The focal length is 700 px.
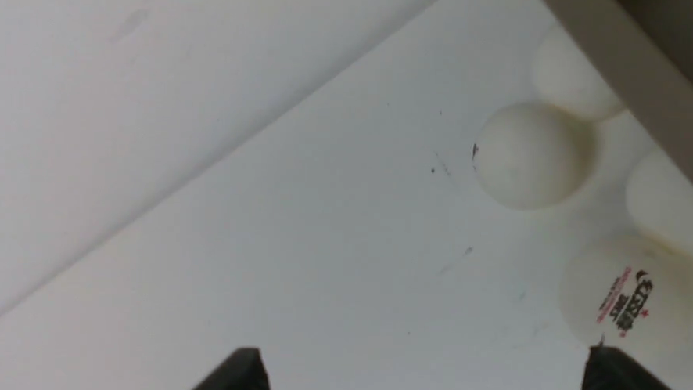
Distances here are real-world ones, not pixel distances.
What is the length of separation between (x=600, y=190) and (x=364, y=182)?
10.6cm

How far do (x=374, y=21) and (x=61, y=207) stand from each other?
0.177 meters

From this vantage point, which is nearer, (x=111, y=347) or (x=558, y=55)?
(x=558, y=55)

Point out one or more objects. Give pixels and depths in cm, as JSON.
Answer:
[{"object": "logo-printed ball", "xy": [628, 299], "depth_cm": 20.3}]

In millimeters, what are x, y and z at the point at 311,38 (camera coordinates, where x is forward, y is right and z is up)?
(332, -16, 72)

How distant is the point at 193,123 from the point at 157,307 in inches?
3.63

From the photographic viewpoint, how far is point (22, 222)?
14.03 inches

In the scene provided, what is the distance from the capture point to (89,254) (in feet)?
1.301

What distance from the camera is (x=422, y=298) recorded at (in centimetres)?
28.2

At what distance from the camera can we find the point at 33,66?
29.2cm

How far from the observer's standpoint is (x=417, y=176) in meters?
0.307

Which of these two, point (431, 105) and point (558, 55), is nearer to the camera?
point (558, 55)

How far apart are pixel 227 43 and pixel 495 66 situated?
11.7 centimetres

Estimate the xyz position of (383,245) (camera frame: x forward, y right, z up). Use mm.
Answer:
(302, 16, -22)

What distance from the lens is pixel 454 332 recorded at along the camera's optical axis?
0.270 metres

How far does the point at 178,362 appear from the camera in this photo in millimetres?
335

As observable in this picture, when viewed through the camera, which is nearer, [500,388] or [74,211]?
[500,388]

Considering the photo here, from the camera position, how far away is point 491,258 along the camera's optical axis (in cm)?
27.4
